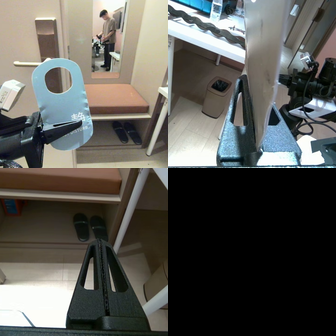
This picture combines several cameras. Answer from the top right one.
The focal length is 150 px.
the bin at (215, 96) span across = 17 cm.
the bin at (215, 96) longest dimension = 35 cm.
